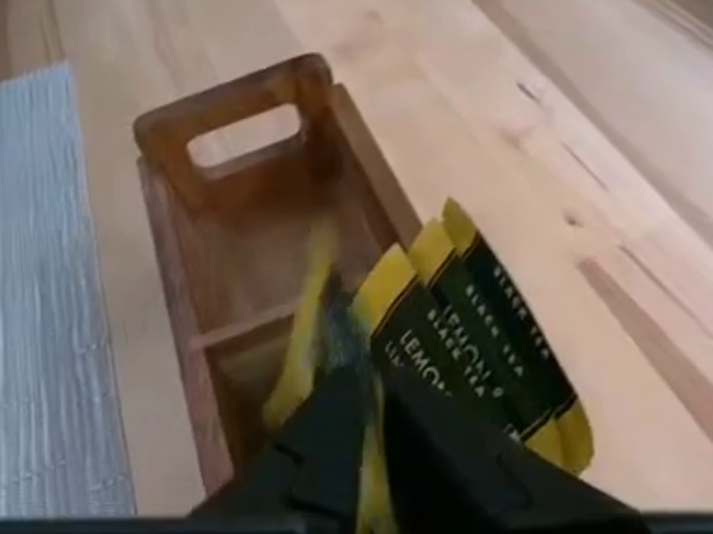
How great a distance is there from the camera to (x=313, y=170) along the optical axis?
0.239 m

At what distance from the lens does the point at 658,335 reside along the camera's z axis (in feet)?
0.663

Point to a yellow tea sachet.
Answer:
[319,315]

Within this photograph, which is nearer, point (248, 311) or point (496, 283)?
point (496, 283)

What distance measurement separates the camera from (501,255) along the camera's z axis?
227mm

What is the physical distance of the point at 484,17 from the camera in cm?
30.5

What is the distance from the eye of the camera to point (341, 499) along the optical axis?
0.061m

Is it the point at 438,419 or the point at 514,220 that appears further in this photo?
the point at 514,220

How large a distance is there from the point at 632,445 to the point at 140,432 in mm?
159

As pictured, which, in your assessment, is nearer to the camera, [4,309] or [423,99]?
[4,309]

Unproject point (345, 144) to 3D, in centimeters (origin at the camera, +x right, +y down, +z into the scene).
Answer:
(-0.4, -4.2, 21.0)

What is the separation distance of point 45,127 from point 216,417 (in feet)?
0.743

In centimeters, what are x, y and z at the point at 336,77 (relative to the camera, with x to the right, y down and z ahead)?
(-1.0, -9.2, 29.6)

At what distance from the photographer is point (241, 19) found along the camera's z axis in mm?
334

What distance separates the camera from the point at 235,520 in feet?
0.113

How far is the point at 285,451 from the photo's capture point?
7.0 cm

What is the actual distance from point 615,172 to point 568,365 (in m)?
0.087

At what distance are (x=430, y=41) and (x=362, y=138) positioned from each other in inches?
4.79
